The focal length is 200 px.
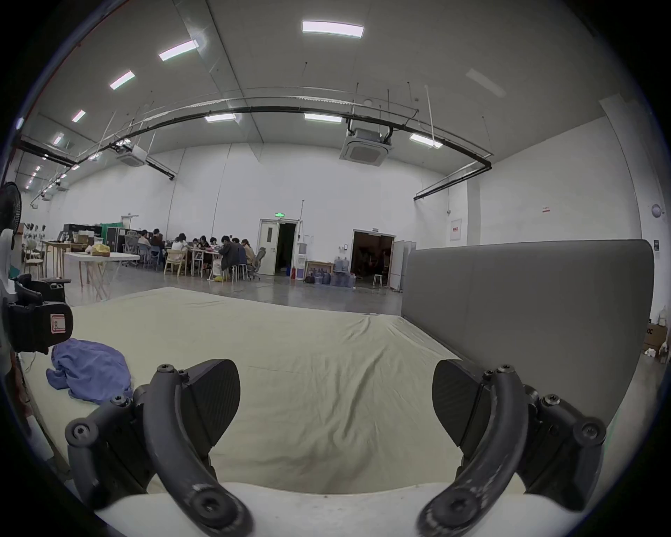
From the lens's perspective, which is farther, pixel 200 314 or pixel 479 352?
pixel 200 314

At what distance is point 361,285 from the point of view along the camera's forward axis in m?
7.555

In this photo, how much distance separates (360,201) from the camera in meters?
7.360

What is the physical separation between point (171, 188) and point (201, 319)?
364.60 inches

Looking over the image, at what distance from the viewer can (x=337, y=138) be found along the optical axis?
20.835 ft

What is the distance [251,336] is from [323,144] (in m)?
7.934

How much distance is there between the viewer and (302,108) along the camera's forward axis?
3.076 metres

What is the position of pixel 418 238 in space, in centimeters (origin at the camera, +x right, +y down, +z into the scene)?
(342.1, -122.8, 771.9)

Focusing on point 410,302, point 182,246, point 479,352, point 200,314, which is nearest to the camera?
point 479,352

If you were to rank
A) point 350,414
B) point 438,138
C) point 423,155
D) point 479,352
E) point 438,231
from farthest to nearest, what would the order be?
point 438,231 → point 423,155 → point 438,138 → point 479,352 → point 350,414

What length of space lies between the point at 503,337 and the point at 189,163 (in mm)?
10280

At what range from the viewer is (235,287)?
4364 millimetres

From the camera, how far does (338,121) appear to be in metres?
5.186

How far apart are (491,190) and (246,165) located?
978.9cm

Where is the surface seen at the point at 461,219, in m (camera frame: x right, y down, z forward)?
(5.144, -2.024, 6.912)

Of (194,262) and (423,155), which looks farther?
(423,155)

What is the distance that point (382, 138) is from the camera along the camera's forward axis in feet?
11.713

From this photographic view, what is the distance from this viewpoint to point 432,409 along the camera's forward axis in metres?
0.420

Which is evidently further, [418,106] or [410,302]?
[418,106]

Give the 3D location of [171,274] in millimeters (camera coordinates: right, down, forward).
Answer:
(-4559, 167, 4291)

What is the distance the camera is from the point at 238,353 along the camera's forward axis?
63.7 centimetres

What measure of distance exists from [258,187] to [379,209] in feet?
15.680

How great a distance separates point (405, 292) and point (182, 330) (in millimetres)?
1419
